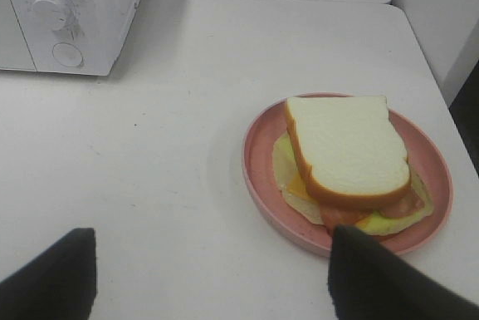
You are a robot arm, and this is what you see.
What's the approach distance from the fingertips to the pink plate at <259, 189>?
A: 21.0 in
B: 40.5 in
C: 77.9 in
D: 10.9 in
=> D
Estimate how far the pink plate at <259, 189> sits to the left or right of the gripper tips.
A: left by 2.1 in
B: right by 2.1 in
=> B
